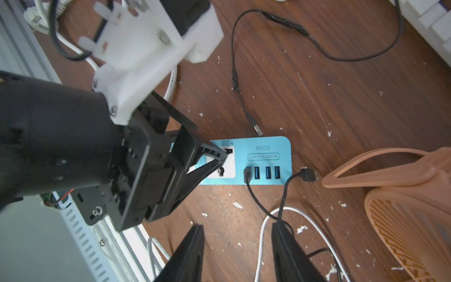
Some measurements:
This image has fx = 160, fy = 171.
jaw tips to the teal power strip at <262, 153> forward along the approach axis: 8.0 centimetres.
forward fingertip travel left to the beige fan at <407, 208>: 1.1 centimetres.
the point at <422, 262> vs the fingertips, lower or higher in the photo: Lower.
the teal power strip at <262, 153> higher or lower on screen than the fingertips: Higher.
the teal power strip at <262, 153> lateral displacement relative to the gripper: Right by 3.3 centimetres.
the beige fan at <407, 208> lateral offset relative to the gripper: Right by 11.3 centimetres.
